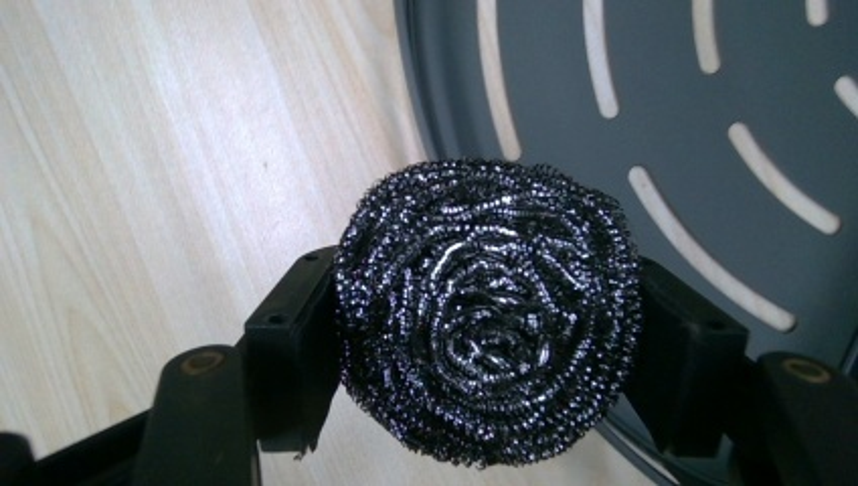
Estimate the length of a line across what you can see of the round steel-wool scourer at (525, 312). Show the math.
Actual size ≈ 5.0 cm
Edges: (338, 312), (640, 312)
Apparent size = 640 - 338 = 302 px
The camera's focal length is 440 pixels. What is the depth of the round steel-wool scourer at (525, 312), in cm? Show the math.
Distance from the camera = focal length * actual size / apparent size = 440 * 5.0 / 302 = 7.3 cm
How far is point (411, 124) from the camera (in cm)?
17.3
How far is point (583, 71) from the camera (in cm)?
16.8
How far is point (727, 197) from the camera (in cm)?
16.9
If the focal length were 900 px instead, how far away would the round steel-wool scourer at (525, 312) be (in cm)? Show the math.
Distance from the camera = focal length * actual size / apparent size = 900 * 5.0 / 302 = 14.9 cm
